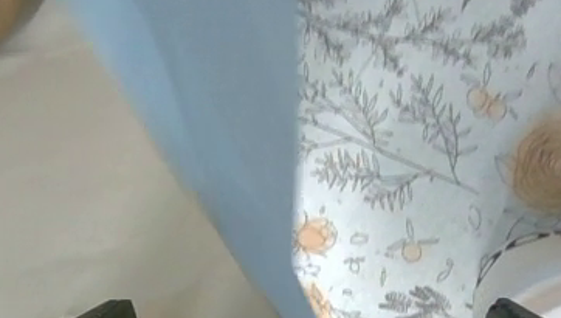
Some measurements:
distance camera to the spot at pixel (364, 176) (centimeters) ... 31.6
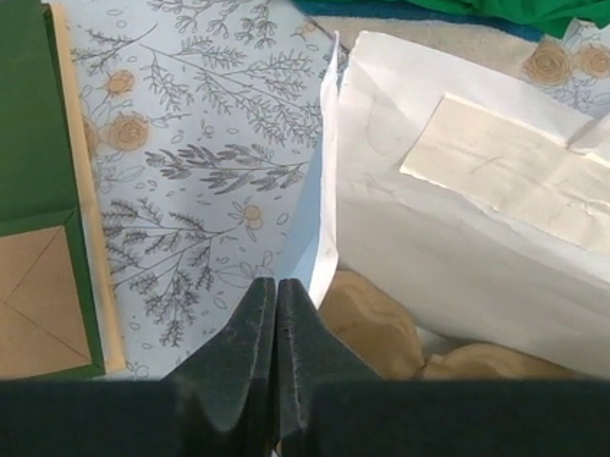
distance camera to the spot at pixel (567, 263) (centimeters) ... 22.4
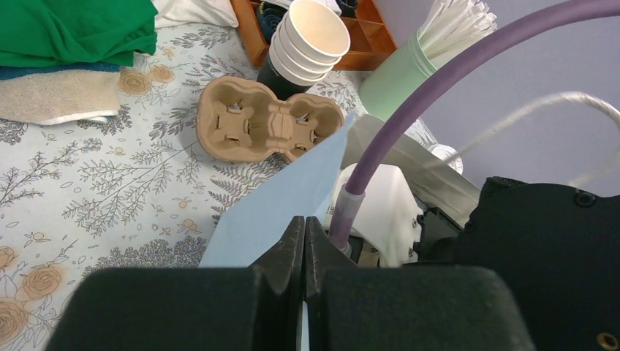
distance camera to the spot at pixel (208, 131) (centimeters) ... 38.3
